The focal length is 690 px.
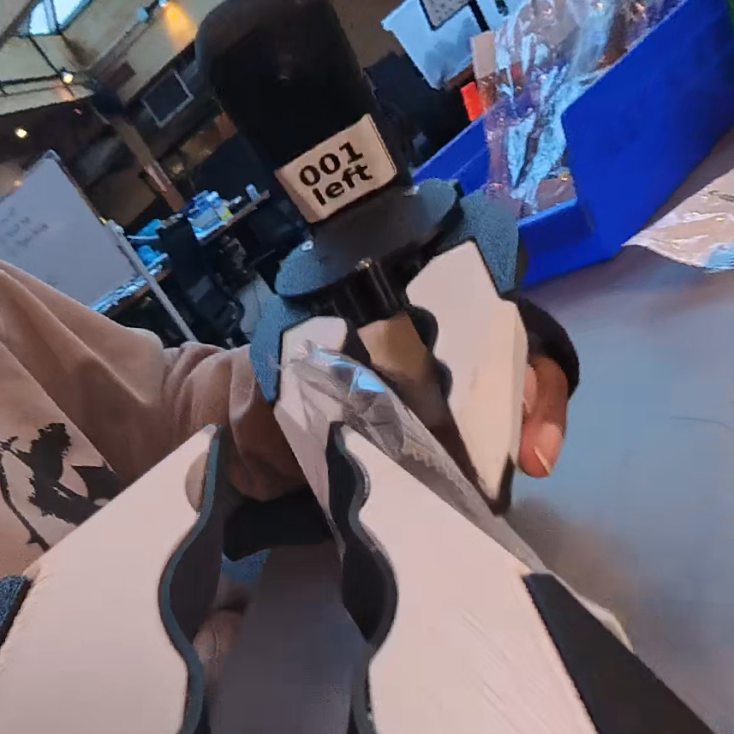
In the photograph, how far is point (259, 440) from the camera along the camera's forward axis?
0.38 m

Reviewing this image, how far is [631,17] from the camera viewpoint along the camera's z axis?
25.11 inches

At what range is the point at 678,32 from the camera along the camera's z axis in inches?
22.25

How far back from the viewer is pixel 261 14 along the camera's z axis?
9.08 inches

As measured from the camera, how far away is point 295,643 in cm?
31.0

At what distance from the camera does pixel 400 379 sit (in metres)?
0.25

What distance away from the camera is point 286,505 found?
40.8 centimetres

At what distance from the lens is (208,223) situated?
486.2cm

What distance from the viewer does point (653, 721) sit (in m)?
0.07
